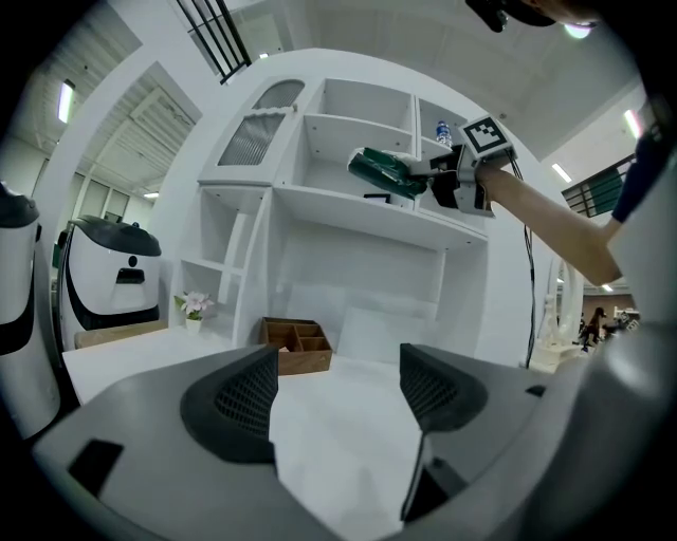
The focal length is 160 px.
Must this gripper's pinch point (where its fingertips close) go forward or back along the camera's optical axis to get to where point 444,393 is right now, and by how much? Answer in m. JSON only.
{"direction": "back", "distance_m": 0.064}

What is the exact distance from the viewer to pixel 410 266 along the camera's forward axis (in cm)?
65.8

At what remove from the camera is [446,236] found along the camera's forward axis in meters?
0.473

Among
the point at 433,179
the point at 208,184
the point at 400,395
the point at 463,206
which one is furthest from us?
the point at 208,184

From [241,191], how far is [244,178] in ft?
0.155

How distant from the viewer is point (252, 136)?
0.408 m

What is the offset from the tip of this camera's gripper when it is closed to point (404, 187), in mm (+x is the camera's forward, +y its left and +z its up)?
(166, -116, 212)

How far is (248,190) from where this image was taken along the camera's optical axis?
406 mm

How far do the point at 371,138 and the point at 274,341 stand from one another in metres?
0.793

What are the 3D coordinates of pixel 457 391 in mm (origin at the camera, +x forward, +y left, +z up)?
(40, -41, -42)

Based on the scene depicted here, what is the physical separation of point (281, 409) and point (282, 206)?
1.831 ft

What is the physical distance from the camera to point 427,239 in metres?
0.555

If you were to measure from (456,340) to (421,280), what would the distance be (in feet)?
0.930

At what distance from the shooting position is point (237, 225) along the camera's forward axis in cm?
68.4

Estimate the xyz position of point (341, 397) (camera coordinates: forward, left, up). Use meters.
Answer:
(0.330, -0.002, -0.315)

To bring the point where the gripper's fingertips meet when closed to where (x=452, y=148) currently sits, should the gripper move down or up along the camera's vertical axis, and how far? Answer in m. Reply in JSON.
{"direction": "up", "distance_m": 0.251}

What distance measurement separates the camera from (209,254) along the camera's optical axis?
1.680 feet

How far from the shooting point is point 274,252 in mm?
517

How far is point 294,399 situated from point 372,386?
0.764 feet

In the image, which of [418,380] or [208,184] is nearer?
[418,380]

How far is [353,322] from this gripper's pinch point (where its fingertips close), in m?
0.499

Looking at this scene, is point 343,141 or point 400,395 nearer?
point 400,395

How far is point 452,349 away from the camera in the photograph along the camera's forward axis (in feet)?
1.562

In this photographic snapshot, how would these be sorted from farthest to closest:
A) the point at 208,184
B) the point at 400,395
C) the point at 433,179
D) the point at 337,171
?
the point at 337,171 → the point at 208,184 → the point at 400,395 → the point at 433,179

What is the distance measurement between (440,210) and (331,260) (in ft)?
1.856

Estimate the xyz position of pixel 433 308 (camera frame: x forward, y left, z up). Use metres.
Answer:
(0.641, -0.413, -0.171)
